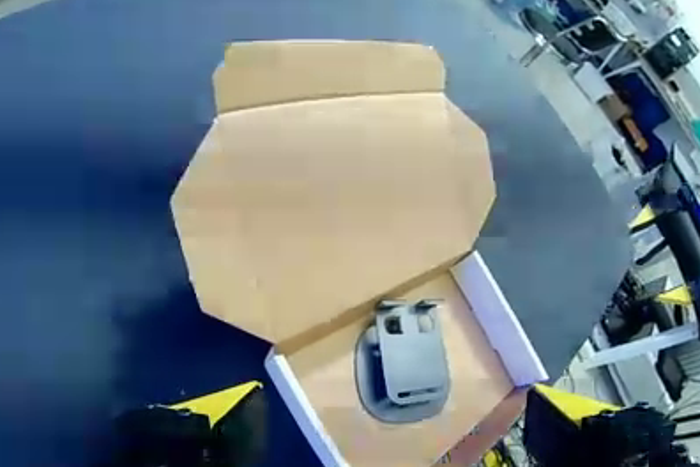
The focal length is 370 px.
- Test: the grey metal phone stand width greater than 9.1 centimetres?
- No
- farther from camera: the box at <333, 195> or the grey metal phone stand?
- The grey metal phone stand
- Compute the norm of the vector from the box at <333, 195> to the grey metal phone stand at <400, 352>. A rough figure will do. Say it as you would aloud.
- Twelve centimetres
